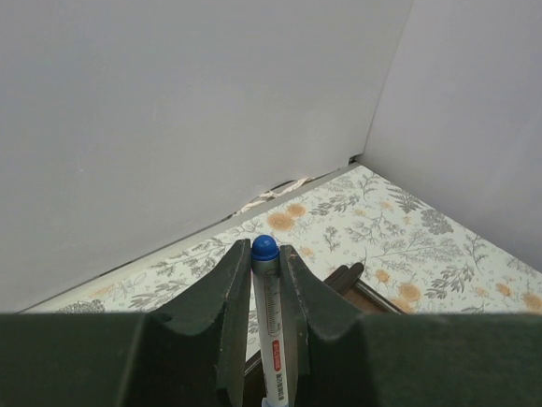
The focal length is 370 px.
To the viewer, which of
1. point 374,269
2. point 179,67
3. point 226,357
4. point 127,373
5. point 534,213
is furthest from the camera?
point 534,213

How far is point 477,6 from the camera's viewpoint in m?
0.531

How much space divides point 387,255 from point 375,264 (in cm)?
3.0

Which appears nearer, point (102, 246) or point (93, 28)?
point (93, 28)

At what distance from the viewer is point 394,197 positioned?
641mm

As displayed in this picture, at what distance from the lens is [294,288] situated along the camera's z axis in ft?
0.310

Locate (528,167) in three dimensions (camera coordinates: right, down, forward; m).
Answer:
(0.387, -0.055, 0.547)

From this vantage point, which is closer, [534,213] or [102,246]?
[102,246]

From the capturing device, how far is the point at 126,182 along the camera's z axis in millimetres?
417

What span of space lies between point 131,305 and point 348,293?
247 mm

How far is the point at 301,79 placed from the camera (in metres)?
0.527

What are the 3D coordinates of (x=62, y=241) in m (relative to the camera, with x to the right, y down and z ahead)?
(-0.229, 0.042, 0.397)

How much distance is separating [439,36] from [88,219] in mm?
577

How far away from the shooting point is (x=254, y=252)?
0.146 meters

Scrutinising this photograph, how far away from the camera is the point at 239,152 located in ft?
1.725

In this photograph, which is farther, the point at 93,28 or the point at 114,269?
the point at 114,269

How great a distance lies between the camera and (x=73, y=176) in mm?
369

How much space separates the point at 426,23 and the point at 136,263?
1.874 feet

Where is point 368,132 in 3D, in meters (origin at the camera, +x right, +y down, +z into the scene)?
(0.196, -0.142, 0.737)

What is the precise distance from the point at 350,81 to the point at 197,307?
1.942 feet

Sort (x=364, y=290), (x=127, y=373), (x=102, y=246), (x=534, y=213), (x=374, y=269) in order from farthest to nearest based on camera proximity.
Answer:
1. (x=534, y=213)
2. (x=374, y=269)
3. (x=102, y=246)
4. (x=364, y=290)
5. (x=127, y=373)

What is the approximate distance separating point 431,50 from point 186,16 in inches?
16.70

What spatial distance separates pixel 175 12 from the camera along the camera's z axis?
0.349m
